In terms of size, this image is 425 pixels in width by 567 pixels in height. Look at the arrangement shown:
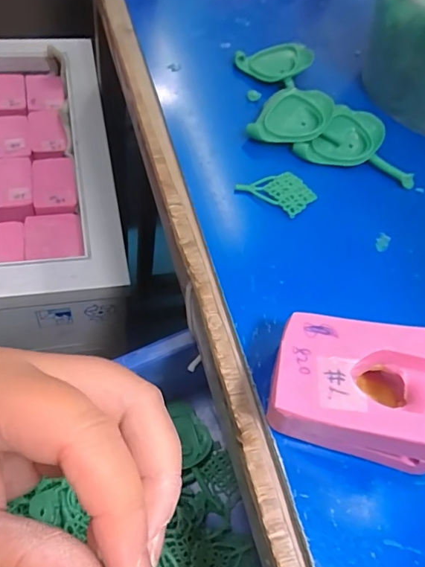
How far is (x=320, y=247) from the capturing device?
0.256 m

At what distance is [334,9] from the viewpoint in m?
0.413

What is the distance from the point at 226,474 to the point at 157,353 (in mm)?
103

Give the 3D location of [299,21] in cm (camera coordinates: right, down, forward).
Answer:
(6.9, -21.3, 39.2)

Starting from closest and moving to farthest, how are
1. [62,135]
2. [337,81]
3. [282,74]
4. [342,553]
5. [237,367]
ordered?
1. [342,553]
2. [237,367]
3. [282,74]
4. [337,81]
5. [62,135]

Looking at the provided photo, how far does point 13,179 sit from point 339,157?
13.49 inches

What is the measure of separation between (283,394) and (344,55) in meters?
0.304

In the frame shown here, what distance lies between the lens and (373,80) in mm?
343

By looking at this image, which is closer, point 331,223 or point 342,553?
point 342,553

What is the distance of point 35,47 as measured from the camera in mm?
588

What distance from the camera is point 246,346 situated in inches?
8.43

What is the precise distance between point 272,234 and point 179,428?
150 millimetres

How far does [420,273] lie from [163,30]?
0.861 feet

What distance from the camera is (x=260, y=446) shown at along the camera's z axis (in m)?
0.192

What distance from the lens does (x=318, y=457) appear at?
189 millimetres

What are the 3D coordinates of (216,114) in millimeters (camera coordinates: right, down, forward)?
(1, -113, 313)

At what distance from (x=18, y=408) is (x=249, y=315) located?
13.2cm

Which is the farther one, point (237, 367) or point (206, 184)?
point (206, 184)

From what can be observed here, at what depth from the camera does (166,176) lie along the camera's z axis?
272 millimetres

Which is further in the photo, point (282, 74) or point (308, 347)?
point (282, 74)

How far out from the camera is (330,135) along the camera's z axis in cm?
29.4

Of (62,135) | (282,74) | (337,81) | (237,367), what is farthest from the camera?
(62,135)

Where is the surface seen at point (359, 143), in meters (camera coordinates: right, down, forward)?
(0.089, -0.085, 0.296)
